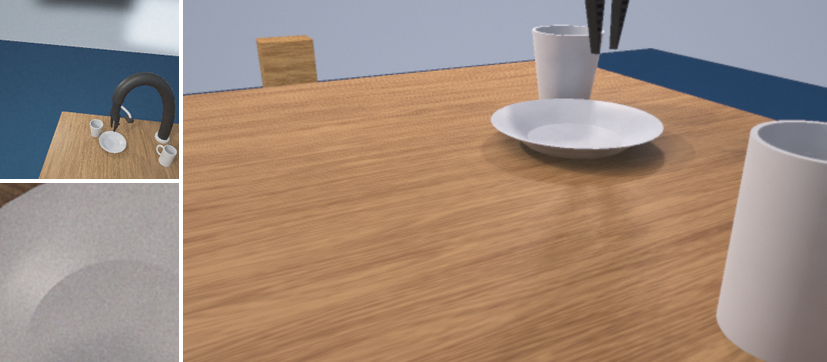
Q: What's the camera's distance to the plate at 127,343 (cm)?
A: It's roughly 17.9 centimetres from the lens.
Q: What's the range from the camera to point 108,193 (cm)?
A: Looks like 15.2 centimetres.
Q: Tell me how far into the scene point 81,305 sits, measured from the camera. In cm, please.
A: About 17.7 centimetres.
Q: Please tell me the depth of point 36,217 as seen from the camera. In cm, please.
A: It's about 15.7 centimetres away.
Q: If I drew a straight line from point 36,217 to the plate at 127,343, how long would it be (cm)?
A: Roughly 7.0 centimetres.
